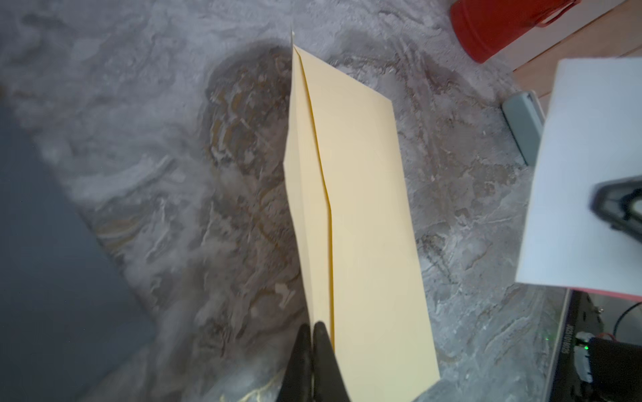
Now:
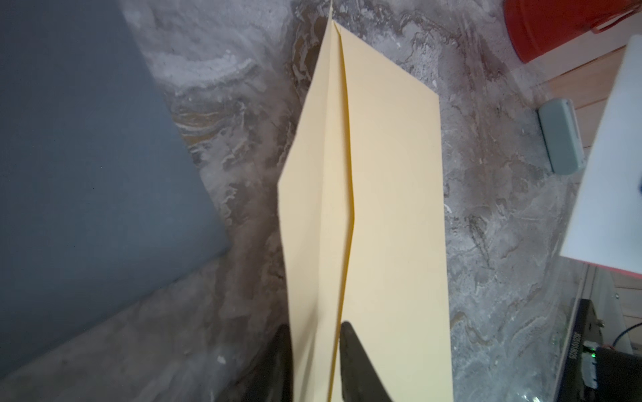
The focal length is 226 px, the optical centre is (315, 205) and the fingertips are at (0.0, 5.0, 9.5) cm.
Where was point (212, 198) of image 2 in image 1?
[137, 292]
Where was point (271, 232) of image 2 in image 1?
[199, 308]
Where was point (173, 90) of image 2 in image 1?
[93, 207]
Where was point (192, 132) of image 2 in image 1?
[114, 239]
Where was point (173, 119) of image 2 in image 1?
[94, 232]
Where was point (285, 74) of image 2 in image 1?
[203, 158]
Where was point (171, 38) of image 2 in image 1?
[88, 161]
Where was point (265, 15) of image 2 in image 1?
[179, 111]
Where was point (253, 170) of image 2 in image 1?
[177, 256]
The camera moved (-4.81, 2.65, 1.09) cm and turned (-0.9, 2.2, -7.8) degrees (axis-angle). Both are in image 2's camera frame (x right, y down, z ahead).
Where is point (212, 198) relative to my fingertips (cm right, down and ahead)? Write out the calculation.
Same point in image 1: (137, 292)
Lens distortion: small
With the camera's turn undone = (137, 292) rotated by (0.9, -2.2, 7.8) degrees = (113, 265)
Shift in x = 113 - 212 = -99 px
Pixels from centre = 113 - 315 = -202 px
Depth = (focal length · move right - pixels from centre · move ahead) / shift = (226 · (-4.81) - (-202) · 1.09) / (-99) = (-1087.06 - (-220.18)) / (-99) = -866.88 / (-99) = 8.8 cm
Right of the camera = (x - centre x) · depth / focal length = (212 - 315) · 8.8 / 226 = -4.0 cm
Down from the camera = (y - centre y) · depth / focal length = (198 - 205) · 8.8 / 226 = -0.3 cm
Offset = (right, down, depth) - fingertips = (-4.0, -0.3, 8.8) - (0.0, 5.0, 9.5) = (-4.0, -5.3, -0.7) cm
Between the fingers? no
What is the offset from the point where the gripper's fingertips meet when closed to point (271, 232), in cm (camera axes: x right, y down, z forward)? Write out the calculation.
Same point in image 1: (199, 308)
Lens distortion: small
With the camera's turn undone = (199, 308) rotated by (0.9, -2.2, 7.8) degrees = (176, 288)
Shift in x = 176 - 271 = -95 px
Pixels from centre = 176 - 315 = -139 px
Depth = (focal length · move right - pixels from centre · move ahead) / shift = (226 · (-4.81) - (-139) · 1.09) / (-95) = (-1087.06 - (-151.51)) / (-95) = -935.55 / (-95) = 9.8 cm
Right of the camera = (x - centre x) · depth / focal length = (271 - 315) · 9.8 / 226 = -1.9 cm
Down from the camera = (y - centre y) · depth / focal length = (232 - 205) · 9.8 / 226 = 1.2 cm
Offset = (right, down, depth) - fingertips = (-1.9, 1.2, 9.8) - (0.0, 5.0, 9.5) = (-1.9, -3.8, 0.3) cm
Between the fingers? no
